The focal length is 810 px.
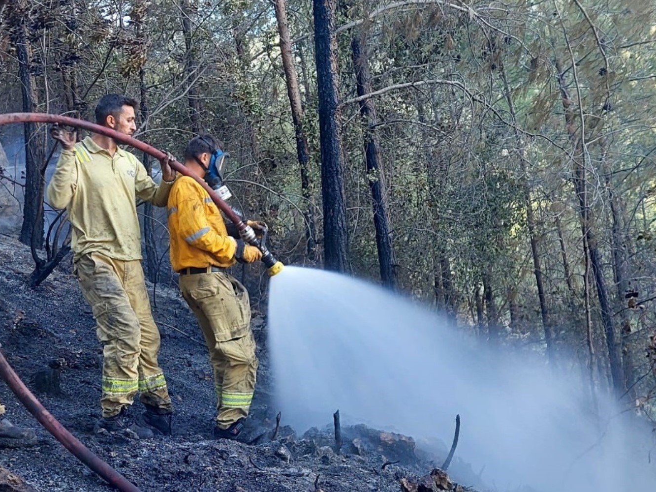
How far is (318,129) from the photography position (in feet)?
27.6

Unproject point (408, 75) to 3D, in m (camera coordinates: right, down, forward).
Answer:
(1.00, -2.12, 10.07)

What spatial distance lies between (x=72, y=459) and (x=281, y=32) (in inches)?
221

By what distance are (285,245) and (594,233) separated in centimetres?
387

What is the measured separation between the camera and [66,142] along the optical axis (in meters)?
4.65

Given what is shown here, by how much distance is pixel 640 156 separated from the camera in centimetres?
1066

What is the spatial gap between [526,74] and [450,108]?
177 cm

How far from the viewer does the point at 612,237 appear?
11.4 m

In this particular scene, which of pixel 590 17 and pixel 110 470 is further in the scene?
pixel 590 17

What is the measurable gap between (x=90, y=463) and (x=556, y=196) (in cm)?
777

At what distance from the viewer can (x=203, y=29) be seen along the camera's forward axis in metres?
9.19

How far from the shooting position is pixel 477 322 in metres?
13.3

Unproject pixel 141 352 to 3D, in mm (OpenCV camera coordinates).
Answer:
(-1163, 663, 5065)

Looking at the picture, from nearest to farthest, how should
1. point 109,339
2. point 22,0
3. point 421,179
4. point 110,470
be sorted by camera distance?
point 110,470 < point 109,339 < point 22,0 < point 421,179

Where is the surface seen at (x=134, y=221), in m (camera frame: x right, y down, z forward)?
(-1.20, -0.15, 5.02)

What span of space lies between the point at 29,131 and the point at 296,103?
3.17 m

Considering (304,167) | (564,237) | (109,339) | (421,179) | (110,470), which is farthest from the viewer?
(564,237)

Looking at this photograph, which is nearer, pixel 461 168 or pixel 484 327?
pixel 461 168

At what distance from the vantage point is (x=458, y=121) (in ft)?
29.7

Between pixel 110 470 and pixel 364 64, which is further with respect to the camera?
pixel 364 64

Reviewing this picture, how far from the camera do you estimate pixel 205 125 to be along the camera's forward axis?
1012cm

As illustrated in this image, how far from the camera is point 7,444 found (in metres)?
4.10

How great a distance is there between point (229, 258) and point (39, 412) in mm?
1681
